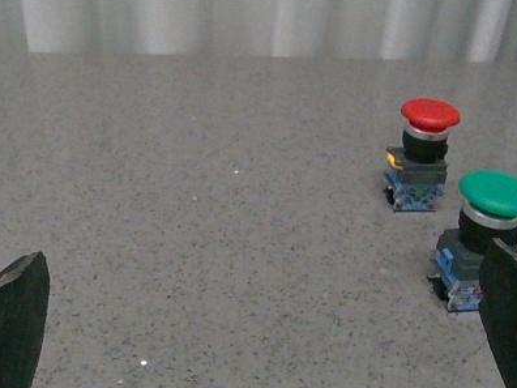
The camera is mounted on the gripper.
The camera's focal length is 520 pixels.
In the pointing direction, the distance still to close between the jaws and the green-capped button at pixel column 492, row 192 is 151 millimetres.
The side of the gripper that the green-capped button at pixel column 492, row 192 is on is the right.
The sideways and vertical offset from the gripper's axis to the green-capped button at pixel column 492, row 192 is 143 millimetres to the right and 85 millimetres down.
